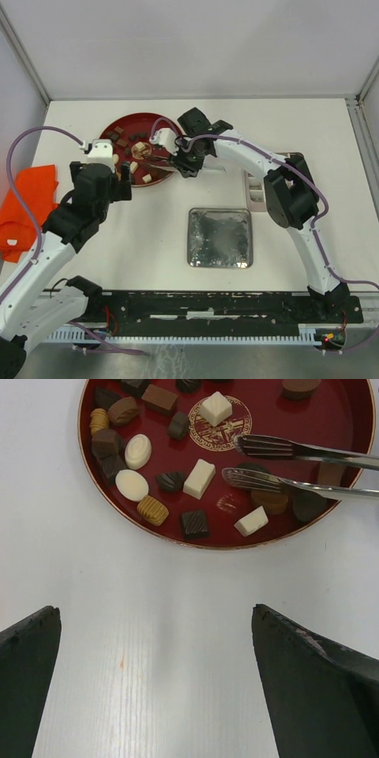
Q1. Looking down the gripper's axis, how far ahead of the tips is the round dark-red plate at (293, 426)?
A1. 26.7 centimetres

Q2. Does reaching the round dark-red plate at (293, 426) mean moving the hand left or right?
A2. Right

